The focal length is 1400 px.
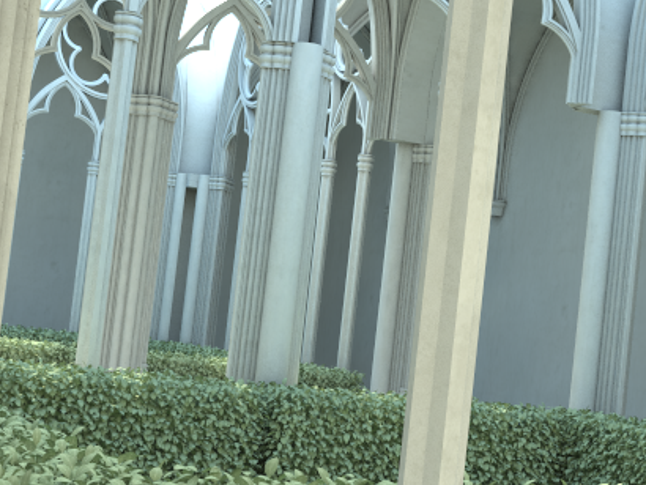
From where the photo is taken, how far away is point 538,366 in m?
23.1

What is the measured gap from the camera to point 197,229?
2594 centimetres

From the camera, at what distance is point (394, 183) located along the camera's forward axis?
18802 millimetres

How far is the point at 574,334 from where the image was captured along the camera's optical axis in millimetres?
22277

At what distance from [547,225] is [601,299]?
9003 millimetres

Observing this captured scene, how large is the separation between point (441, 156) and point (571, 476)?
31.0 feet

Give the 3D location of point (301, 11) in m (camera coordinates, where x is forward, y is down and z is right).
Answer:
(13.24, -2.18, -0.20)

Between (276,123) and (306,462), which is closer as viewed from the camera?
(306,462)

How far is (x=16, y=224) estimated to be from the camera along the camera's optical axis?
96.2 feet

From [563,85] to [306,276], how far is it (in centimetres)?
1152

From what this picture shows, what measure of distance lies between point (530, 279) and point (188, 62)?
26.6ft

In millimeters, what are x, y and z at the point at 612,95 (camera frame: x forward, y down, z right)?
(14735, -1565, 3072)

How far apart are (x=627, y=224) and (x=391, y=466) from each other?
399 centimetres

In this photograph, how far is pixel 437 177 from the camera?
4.13m

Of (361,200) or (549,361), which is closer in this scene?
(361,200)

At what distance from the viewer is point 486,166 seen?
4111 mm

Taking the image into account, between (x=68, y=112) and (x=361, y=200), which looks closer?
(x=361, y=200)

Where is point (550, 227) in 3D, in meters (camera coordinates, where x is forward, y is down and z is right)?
(23.28, -0.25, 3.82)

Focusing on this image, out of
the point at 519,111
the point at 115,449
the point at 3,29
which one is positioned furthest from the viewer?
the point at 519,111

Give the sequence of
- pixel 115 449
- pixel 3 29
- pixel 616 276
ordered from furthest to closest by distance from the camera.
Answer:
pixel 616 276 → pixel 115 449 → pixel 3 29

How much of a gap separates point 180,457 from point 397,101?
8258mm

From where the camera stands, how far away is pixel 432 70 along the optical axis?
61.5 ft

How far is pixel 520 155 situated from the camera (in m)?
24.4
